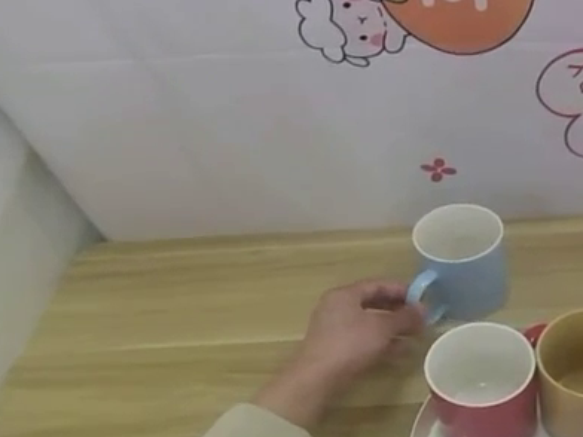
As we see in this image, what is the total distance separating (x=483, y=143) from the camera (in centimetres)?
66.7

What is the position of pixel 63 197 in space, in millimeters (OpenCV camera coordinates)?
(-228, -21, 859)

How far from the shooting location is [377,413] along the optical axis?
0.59m

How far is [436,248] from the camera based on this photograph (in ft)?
2.02

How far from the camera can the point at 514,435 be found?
508mm

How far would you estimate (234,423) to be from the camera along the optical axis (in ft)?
1.55

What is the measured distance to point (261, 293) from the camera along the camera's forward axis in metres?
0.74

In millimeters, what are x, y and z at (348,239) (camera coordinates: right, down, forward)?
(61, 25, 792)

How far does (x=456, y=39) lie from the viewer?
0.59 metres

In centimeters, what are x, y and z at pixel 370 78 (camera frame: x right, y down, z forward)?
(6.9, -13.6, 63.7)

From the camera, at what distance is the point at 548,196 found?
2.295 ft

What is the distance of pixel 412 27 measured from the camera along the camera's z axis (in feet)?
1.93
